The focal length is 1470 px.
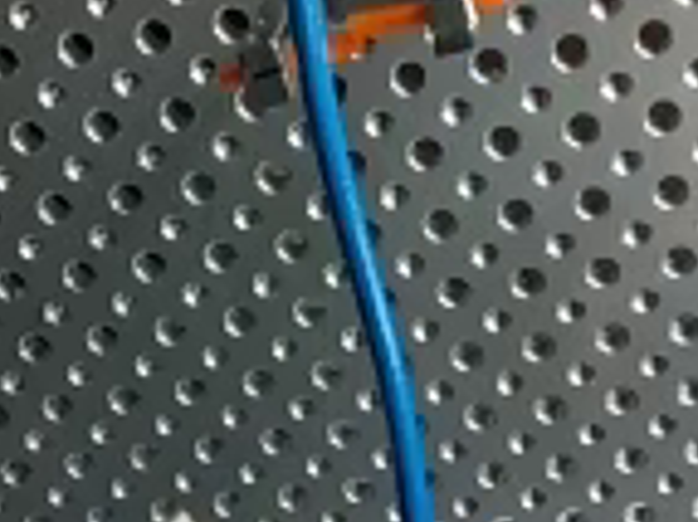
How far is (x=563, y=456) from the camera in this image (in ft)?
1.359

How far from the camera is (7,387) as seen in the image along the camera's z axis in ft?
1.399

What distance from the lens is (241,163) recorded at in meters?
0.384

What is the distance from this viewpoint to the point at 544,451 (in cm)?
41.2

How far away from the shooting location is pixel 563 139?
1.213ft

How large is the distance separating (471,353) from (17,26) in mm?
144

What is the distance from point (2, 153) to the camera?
39.1 cm

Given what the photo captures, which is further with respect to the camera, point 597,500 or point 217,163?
point 597,500

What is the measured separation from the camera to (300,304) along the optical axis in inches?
15.88

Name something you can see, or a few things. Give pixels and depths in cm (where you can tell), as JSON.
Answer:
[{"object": "orange clip", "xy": [397, 17], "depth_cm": 19.5}, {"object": "blue cable", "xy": [368, 280]}]

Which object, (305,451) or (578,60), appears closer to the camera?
(578,60)

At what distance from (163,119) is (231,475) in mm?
109

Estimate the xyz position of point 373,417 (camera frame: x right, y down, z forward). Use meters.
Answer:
(0.007, 0.044, 0.414)

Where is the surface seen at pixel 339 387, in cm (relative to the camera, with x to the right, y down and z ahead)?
(-0.3, 3.5, 41.1)

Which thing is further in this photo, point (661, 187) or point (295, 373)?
point (295, 373)

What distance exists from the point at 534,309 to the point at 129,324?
0.366ft

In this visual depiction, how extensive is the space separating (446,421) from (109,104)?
0.410ft

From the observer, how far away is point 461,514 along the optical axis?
1.401ft
